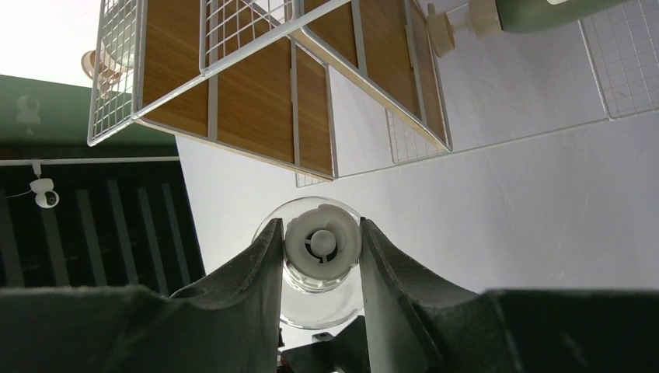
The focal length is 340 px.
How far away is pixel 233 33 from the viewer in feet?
0.674

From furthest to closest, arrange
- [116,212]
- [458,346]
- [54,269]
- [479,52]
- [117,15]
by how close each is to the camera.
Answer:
[116,212] > [54,269] > [479,52] > [117,15] > [458,346]

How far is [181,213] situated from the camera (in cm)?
162.2

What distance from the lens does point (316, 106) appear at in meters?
0.470

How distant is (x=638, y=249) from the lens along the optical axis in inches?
16.63

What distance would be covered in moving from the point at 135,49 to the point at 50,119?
54.47 inches

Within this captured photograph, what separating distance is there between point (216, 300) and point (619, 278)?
0.556 metres

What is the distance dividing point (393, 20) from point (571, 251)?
39.4cm

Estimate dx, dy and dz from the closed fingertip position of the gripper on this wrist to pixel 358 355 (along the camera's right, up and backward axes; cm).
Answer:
(3.0, -13.6, -15.5)

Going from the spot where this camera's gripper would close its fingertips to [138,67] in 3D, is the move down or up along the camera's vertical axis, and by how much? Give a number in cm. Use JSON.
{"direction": "up", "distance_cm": 11.0}

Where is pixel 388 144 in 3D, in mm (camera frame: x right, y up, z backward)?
(102, 72, -570)

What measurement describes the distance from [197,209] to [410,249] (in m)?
0.552

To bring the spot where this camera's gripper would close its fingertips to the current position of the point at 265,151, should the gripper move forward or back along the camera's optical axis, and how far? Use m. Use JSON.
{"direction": "forward", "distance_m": 0.219}

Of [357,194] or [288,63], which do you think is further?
[357,194]

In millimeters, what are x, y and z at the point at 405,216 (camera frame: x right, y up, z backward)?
(132, -50, -574)

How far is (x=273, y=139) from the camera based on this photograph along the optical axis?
1.246 ft

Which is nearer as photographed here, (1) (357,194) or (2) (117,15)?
(2) (117,15)

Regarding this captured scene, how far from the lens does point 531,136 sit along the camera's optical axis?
46.8 cm

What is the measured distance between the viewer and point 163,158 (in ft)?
5.300

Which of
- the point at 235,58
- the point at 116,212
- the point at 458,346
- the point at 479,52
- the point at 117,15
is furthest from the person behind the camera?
the point at 116,212

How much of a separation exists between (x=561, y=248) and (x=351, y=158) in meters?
0.346

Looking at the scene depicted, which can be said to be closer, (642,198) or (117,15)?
(117,15)

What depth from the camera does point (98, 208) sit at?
4.462ft

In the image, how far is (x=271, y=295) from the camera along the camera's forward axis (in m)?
0.099

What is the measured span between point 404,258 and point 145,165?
167.6 centimetres

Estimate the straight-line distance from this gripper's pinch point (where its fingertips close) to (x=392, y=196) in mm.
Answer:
447

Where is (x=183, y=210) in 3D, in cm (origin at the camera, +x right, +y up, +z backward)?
(-70.9, -11.3, -163.0)
